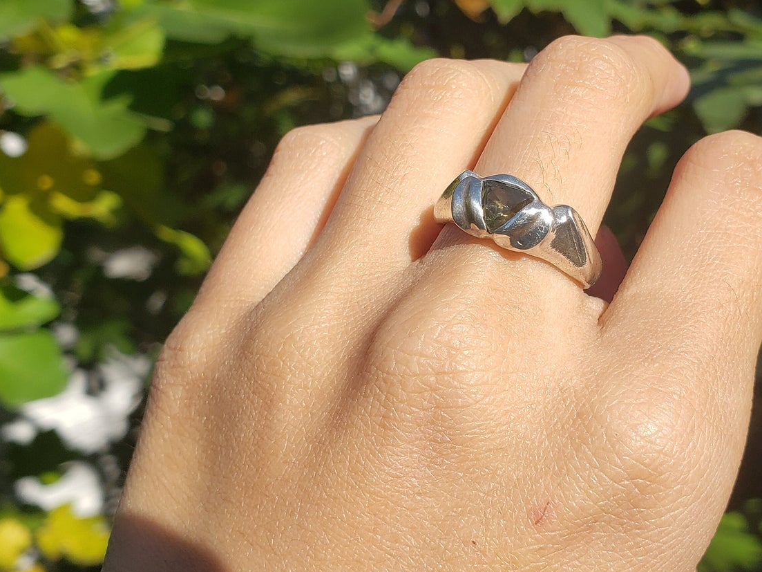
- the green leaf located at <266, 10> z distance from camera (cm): 51.4
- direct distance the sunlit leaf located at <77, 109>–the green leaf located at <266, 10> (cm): 10.5
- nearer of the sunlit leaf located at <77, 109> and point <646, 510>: point <646, 510>
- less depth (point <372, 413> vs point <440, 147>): point <372, 413>
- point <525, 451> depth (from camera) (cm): 33.2
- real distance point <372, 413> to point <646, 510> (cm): 9.3
